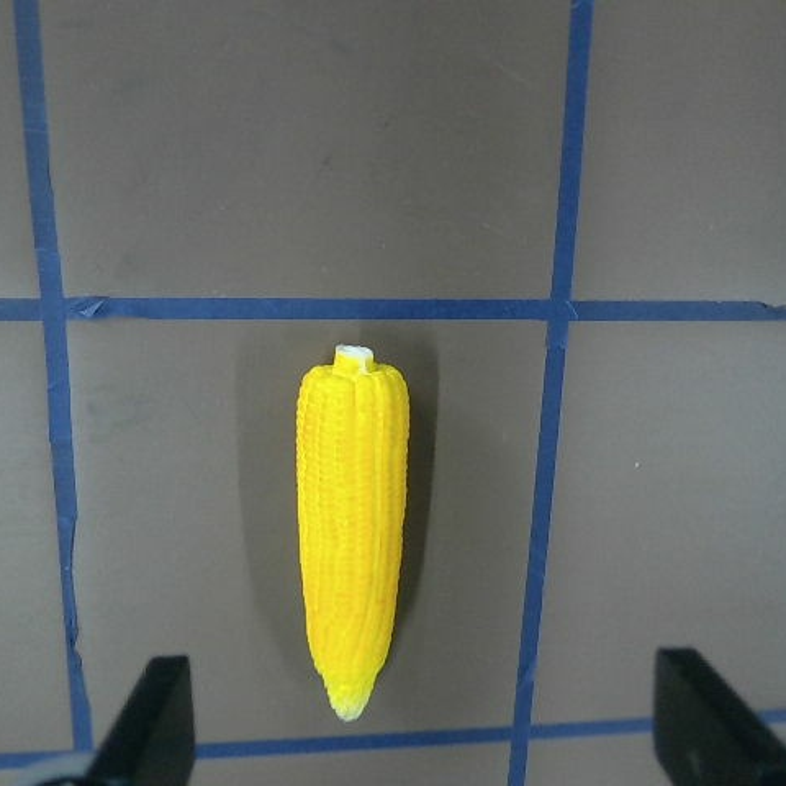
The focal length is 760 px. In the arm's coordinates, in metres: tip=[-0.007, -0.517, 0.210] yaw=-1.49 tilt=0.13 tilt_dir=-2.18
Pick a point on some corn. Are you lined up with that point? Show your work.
Corn: at (352, 405)
Where the gripper would land: (348, 451)
Gap right in the image ≈ 0.003 m
Gap up in the image ≈ 0.020 m
Image right, in the arm's axes = (cos(yaw), sin(yaw)) = (cos(-1.49), sin(-1.49)) = (0.081, -0.997)
Image up, in the arm's axes = (-sin(yaw), cos(yaw)) = (0.997, 0.081)
Move = gap right × image right + gap up × image up = 0.003 × (0.081, -0.997) + 0.020 × (0.997, 0.081) = (0.020, -0.001) m
New position = tip + move = (-0.007, -0.517) + (0.020, -0.001) = (0.013, -0.518) m
Length of the move = √(0.020² + (-0.001)²) = 0.02002 m
Lined up (within 0.02 m)? 0.02002 ≥ 0.02, so no
